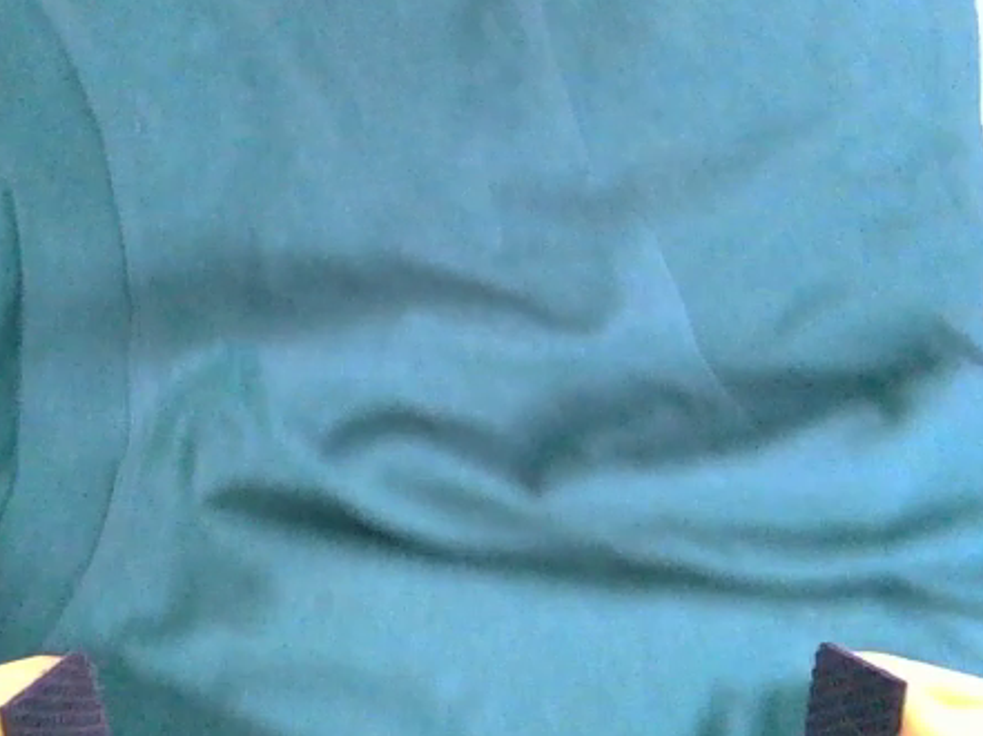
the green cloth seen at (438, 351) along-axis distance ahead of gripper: 16 cm
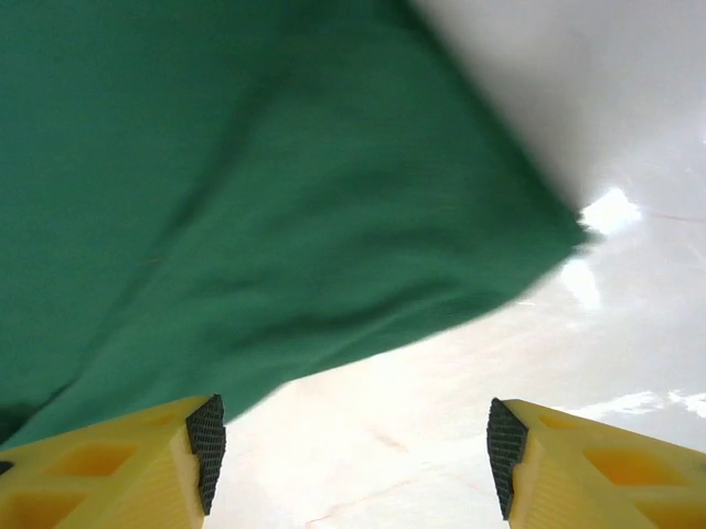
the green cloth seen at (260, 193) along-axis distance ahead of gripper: 8 cm
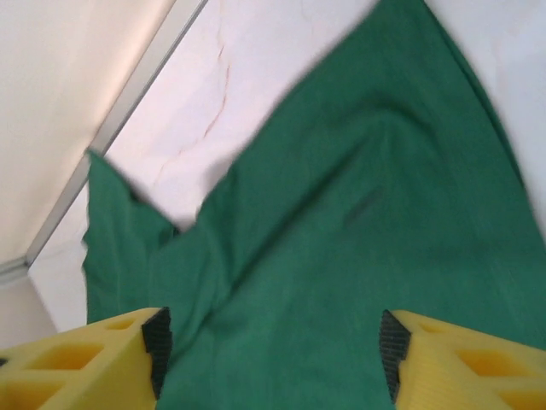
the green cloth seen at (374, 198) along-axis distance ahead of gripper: 11 cm
